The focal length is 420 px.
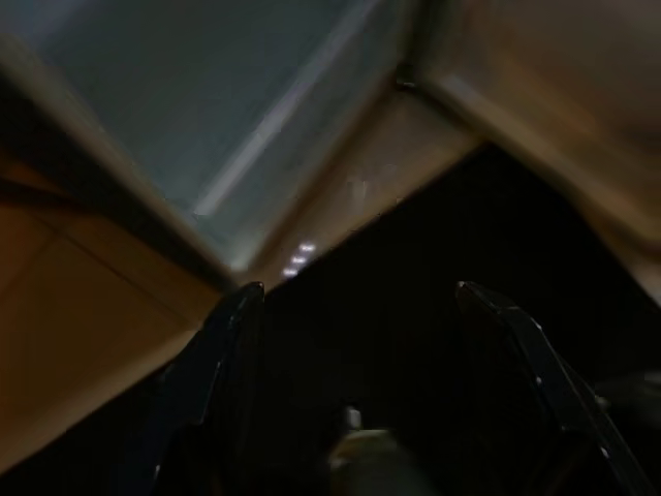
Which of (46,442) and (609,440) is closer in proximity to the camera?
(609,440)

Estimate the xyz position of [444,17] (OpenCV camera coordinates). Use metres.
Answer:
(0.155, -0.322, 0.570)

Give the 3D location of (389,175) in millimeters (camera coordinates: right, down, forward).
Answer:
(96, -125, 701)

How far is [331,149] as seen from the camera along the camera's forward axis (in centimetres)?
64.1

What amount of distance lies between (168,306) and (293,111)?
381 mm

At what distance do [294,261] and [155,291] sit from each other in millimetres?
223

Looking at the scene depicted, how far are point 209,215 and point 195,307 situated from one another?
0.28 meters

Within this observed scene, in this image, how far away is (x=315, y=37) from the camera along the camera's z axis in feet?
1.41

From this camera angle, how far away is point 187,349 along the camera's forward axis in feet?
0.25

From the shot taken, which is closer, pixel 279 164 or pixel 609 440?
pixel 609 440

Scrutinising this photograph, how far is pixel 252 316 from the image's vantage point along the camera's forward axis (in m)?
0.09

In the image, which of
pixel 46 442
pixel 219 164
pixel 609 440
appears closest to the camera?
pixel 609 440

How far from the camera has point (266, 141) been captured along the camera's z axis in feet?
1.35

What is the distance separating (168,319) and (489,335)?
62.5 centimetres

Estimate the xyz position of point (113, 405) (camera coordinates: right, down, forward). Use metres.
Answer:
(-0.327, 0.232, 0.608)

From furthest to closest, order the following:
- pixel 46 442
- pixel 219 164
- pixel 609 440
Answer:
pixel 46 442 > pixel 219 164 > pixel 609 440

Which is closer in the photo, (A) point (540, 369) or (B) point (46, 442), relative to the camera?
(A) point (540, 369)

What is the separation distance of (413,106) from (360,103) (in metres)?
0.14

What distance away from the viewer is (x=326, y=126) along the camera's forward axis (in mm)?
566

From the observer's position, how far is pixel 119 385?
0.61 m

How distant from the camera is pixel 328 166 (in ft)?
2.23

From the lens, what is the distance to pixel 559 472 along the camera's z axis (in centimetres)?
6.8

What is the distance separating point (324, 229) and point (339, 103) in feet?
0.66
